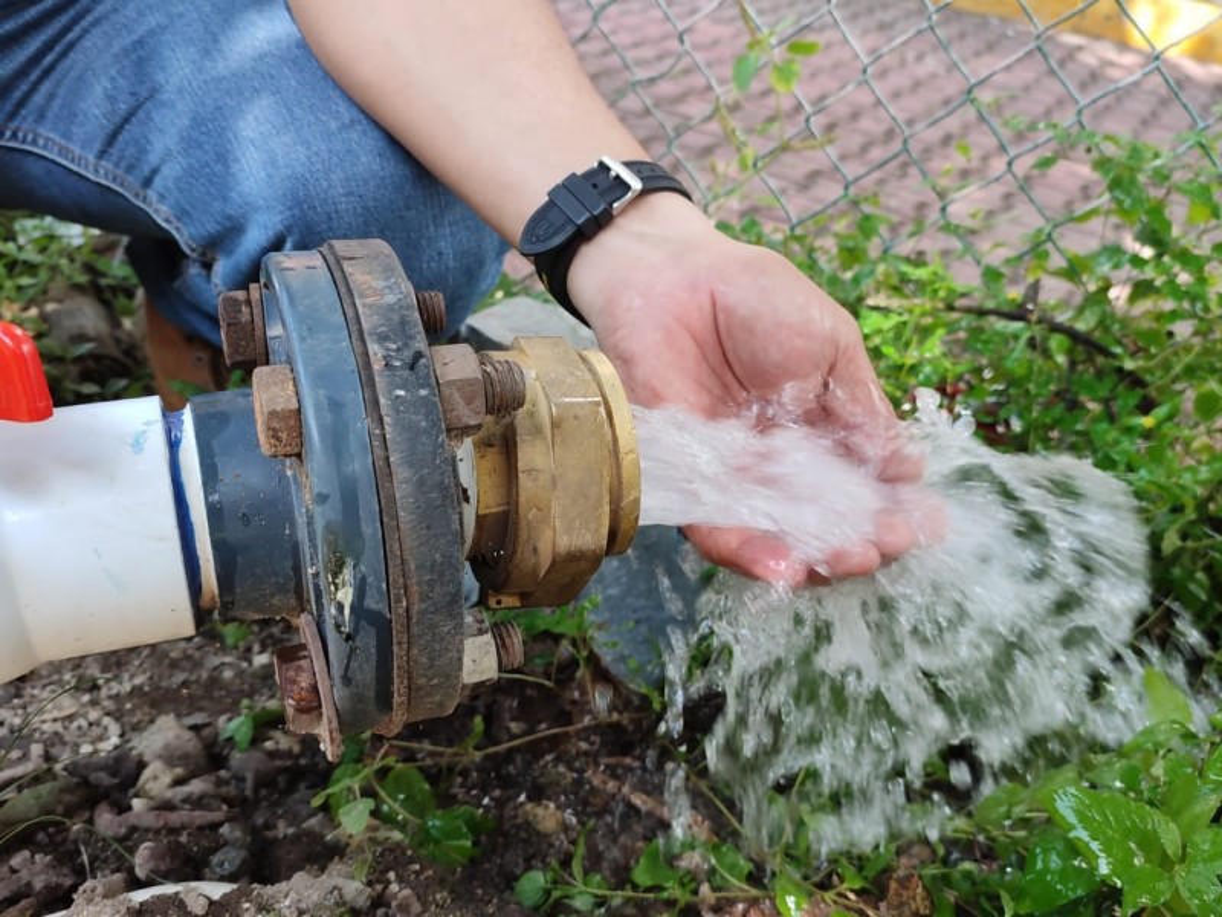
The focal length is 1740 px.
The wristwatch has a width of 2.5 centimetres.
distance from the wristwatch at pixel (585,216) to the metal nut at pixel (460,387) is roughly 23.1 centimetres
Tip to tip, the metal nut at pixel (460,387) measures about 2.6 centimetres.
